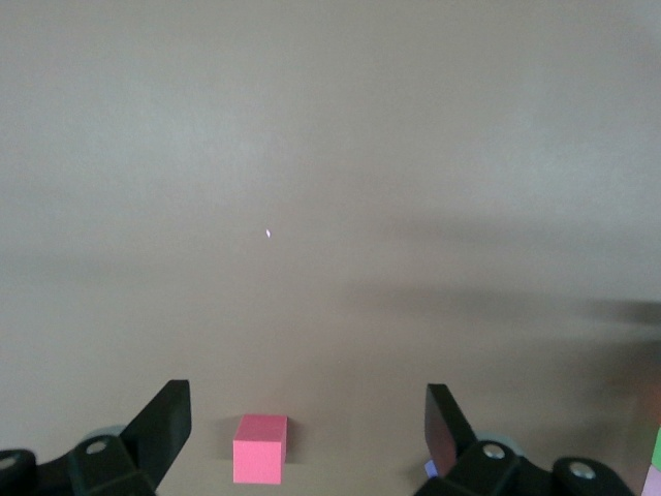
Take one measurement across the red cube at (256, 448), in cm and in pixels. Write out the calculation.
Actual size ≈ 6.6 cm
Edges: (232, 448), (285, 450)
Size in pixels = √((285 − 232)² + (450 − 448)²) = 53 px
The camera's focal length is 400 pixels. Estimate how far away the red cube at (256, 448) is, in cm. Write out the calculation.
Depth = focal length × actual size / size in pixels = 400 × 6.6 / 53 = 49.8 cm
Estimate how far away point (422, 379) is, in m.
0.545
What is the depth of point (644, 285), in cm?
52.5
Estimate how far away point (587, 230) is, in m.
0.512
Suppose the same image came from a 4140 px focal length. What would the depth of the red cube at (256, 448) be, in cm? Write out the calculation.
Depth = focal length × actual size / size in pixels = 4140 × 6.6 / 53 = 515.5 cm
